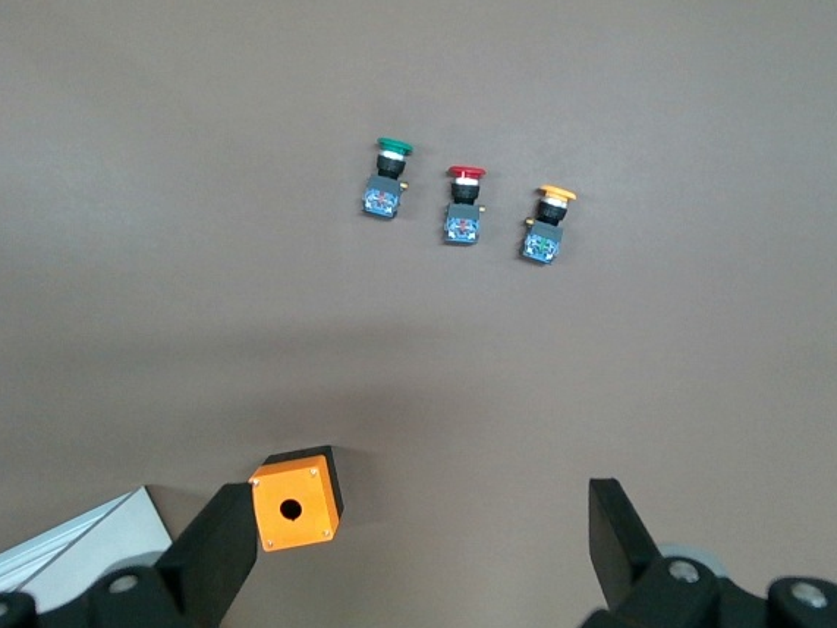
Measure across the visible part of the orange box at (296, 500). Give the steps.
Real span ≈ 9.3 cm
Opposite edges: (287, 453), (305, 544)
Span in the image = sqrt((305 - 287)^2 + (544 - 453)^2) = 93 px
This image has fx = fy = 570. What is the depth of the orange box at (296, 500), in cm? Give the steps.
Distance = focal length * real span / span in the image = 570 * 9.3 / 93 = 57.0 cm
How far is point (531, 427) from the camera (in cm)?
62.2
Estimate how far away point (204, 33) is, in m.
0.586
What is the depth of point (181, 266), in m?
0.604
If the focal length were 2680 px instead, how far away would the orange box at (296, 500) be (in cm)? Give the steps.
Distance = focal length * real span / span in the image = 2680 * 9.3 / 93 = 268.0 cm
